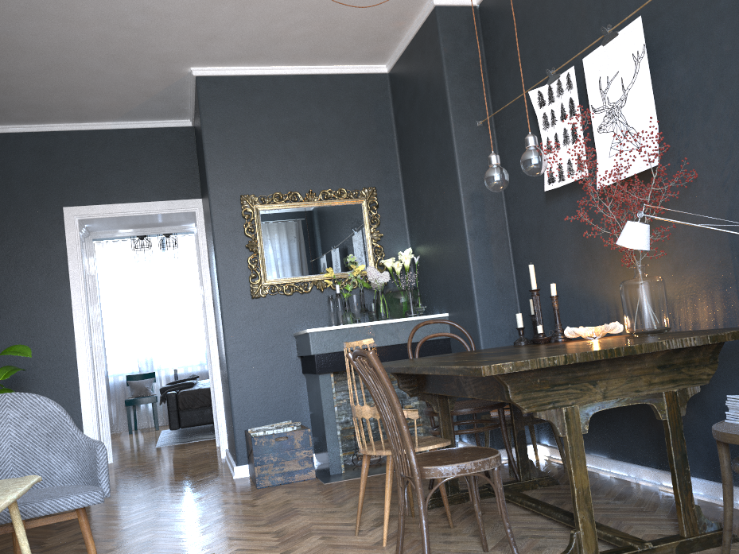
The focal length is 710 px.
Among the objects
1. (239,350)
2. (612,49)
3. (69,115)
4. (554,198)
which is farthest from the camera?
(69,115)

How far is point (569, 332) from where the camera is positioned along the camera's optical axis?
313 cm

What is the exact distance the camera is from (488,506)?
130 inches

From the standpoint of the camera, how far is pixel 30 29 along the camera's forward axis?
4391 mm

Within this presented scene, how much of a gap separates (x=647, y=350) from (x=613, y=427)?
155 cm

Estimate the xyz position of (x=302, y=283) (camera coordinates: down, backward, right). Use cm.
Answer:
(5, -528, -50)

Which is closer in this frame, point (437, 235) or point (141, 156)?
point (437, 235)

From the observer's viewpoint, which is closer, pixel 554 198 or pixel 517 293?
pixel 554 198

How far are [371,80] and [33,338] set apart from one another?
3.46 metres

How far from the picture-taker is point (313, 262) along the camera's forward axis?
530 centimetres

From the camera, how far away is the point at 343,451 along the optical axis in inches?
203

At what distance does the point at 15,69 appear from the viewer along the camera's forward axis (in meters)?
4.92

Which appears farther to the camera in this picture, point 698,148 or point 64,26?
point 64,26

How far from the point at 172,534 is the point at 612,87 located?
303 centimetres

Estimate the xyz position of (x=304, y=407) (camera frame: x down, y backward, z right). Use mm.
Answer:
(959, -5171, -479)

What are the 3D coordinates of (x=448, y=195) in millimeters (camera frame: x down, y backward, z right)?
(-544, -4690, 523)

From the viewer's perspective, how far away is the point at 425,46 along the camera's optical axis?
4.84 meters

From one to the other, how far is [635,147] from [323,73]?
3038mm

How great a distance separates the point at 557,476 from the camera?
148 inches

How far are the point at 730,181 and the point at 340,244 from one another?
3.11 meters

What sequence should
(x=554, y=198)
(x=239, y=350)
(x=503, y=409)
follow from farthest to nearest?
(x=239, y=350) → (x=554, y=198) → (x=503, y=409)

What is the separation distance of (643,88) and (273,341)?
314 cm

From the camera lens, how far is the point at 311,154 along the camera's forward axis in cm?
542
